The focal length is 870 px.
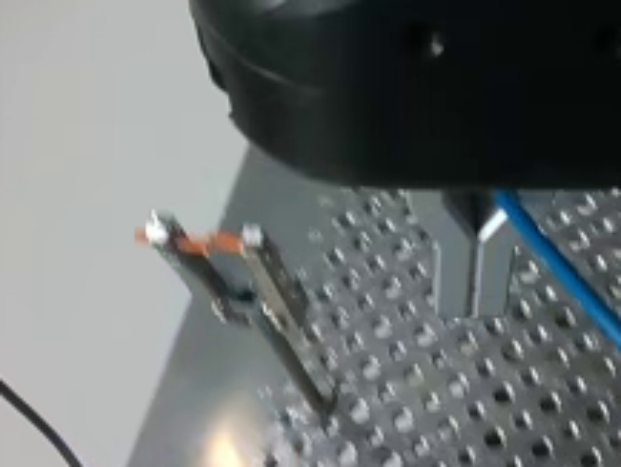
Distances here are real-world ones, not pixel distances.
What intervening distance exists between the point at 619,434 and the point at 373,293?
0.124 meters

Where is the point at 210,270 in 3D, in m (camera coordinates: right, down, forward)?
(-0.030, 0.011, 0.266)

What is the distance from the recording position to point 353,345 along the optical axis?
394 millimetres

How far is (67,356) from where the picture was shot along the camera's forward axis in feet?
1.684

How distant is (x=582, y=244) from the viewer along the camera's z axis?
392 millimetres

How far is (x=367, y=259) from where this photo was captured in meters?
0.407

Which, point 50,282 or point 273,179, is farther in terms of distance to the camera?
point 50,282

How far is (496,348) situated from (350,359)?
0.065 m

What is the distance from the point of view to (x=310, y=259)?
1.354ft

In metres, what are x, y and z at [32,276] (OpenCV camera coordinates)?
(-0.161, 0.025, 0.533)

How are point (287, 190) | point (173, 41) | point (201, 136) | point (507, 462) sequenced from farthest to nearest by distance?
point (173, 41), point (201, 136), point (287, 190), point (507, 462)

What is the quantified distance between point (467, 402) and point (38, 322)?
273 mm

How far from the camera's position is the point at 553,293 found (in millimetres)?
383

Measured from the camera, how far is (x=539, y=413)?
14.13 inches

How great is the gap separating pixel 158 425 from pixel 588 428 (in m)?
0.185

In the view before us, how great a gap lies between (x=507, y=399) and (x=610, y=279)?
0.073 metres

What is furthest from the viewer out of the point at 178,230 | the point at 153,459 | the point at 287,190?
the point at 287,190

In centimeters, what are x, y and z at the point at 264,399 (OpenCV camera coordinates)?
(-2.0, 7.3, 38.6)

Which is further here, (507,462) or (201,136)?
(201,136)

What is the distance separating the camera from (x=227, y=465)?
0.375 m

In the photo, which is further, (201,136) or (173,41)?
(173,41)

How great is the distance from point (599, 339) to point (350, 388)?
111mm

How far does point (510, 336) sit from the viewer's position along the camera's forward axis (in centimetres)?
37.7
